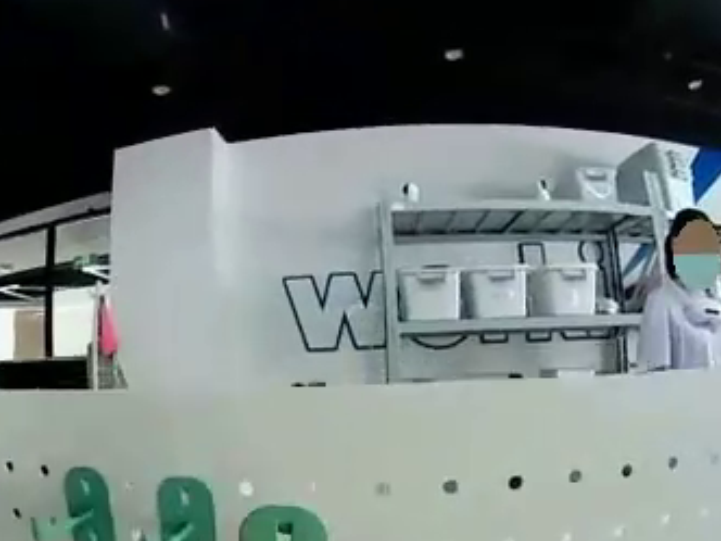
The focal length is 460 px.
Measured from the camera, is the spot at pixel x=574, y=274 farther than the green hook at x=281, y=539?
Yep
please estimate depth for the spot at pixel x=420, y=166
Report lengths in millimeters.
2837 mm
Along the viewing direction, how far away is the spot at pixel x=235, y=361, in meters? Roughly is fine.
2.63 m
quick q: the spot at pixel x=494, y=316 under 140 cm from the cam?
Nope
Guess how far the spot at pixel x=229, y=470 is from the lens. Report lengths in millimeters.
159 mm
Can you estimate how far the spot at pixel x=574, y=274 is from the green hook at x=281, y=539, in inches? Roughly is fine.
90 in
